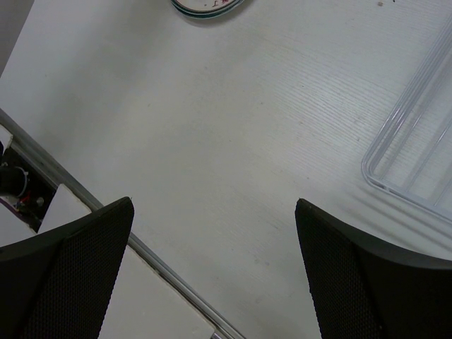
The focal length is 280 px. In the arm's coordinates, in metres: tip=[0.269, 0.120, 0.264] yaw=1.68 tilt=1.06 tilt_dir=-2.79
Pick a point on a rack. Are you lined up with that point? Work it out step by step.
Rack: pixel (406, 166)
Going straight down, the gripper lands at: (292, 206)
Offset right in the picture ≈ 0.138 m
Offset up in the picture ≈ 0.049 m
Picture right, in the arm's axes = (cos(yaw), sin(yaw)) = (cos(1.68), sin(1.68)) = (-0.109, 0.994)
Picture up, in the arm's axes = (-sin(yaw), cos(yaw)) = (-0.994, -0.109)
Move = offset right × picture right + offset up × picture up = 0.138 × (-0.109, 0.994) + 0.049 × (-0.994, -0.109) = (-0.064, 0.132) m
Goal = tip + move = (0.269, 0.120) + (-0.064, 0.132) = (0.205, 0.252) m
Length of the move = √((-0.064)² + 0.132²) = 0.147 m
Lined up (within 0.02 m)? 0.147 ≥ 0.02, so no
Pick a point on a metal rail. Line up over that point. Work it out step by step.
Metal rail: pixel (169, 272)
Going straight down, the gripper lands at: (292, 206)
Offset right in the picture ≈ -0.200 m
Offset up in the picture ≈ -0.107 m
Picture right, in the arm's axes = (cos(yaw), sin(yaw)) = (cos(1.68), sin(1.68)) = (-0.109, 0.994)
Picture up, in the arm's axes = (-sin(yaw), cos(yaw)) = (-0.994, -0.109)
Move = offset right × picture right + offset up × picture up = -0.200 × (-0.109, 0.994) + (-0.107) × (-0.994, -0.109) = (0.128, -0.187) m
Goal = tip + move = (0.269, 0.120) + (0.128, -0.187) = (0.397, -0.067) m
Length of the move = √(0.128² + (-0.187)²) = 0.227 m
Lined up already (within 0.02 m)? 0.227 ≥ 0.02, so no
